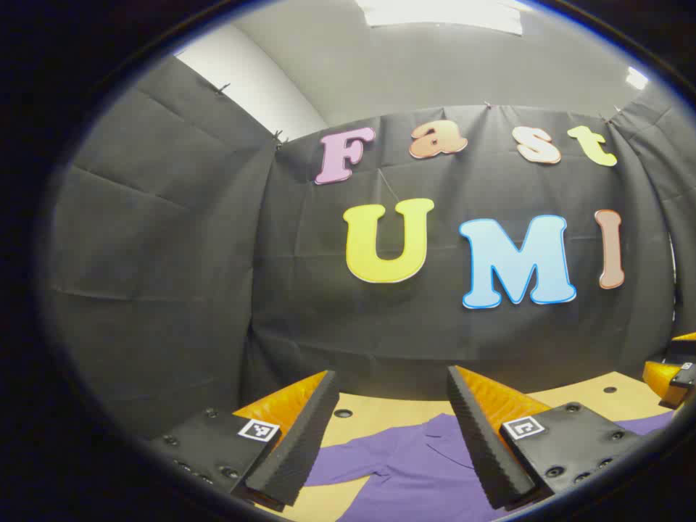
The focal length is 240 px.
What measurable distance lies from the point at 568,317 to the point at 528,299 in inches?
3.60

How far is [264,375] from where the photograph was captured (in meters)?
0.46

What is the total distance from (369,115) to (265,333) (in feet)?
4.59

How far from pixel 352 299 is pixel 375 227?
15.5 cm

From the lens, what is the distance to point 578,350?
21.9 centimetres

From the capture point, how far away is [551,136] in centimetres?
28.7

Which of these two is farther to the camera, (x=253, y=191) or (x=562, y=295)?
(x=253, y=191)

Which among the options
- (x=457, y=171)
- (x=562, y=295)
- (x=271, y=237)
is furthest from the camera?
(x=271, y=237)

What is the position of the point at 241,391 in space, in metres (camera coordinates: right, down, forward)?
(-0.274, 0.341, 0.426)

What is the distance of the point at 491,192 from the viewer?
333 mm

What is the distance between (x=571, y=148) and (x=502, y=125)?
17.4 centimetres

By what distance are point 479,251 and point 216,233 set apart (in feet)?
1.67

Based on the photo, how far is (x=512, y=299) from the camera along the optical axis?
0.29m

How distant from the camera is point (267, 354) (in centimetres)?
46.4

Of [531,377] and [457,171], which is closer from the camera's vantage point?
[531,377]

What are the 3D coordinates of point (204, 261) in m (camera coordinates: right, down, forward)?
(-0.297, -0.001, 0.410)

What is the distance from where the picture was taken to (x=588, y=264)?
0.24 meters

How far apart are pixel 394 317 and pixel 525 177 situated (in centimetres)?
38.4

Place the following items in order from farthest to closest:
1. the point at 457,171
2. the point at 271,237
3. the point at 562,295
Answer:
the point at 271,237 > the point at 457,171 > the point at 562,295

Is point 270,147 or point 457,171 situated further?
point 270,147

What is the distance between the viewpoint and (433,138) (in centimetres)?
40.4

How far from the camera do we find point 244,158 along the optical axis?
494 mm

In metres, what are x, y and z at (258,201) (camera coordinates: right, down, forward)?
(-0.234, -0.170, 0.546)
